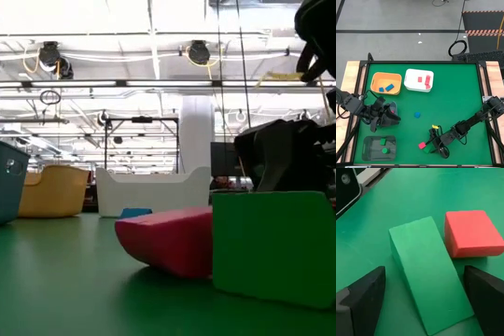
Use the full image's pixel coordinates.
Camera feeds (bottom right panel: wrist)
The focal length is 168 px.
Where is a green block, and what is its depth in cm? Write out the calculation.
Pixel: (428, 274)
Opposite edges: (407, 223), (451, 325)
Span in pixels = √((451 - 407)² + (325 - 223)²) = 111 px
Actual span ≈ 6.3 cm
Depth = focal length · actual span / span in pixels = 168 · 6.3 / 111 = 9.5 cm
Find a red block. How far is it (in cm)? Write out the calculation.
Pixel: (472, 234)
Opposite edges: (444, 235), (498, 232)
Span in pixels = √((498 - 444)² + (235 - 232)²) = 54 px
Actual span ≈ 3.4 cm
Depth = focal length · actual span / span in pixels = 168 · 3.4 / 54 = 10.6 cm
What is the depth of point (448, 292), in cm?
9.4
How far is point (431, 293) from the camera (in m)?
0.094
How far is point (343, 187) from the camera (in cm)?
14.7
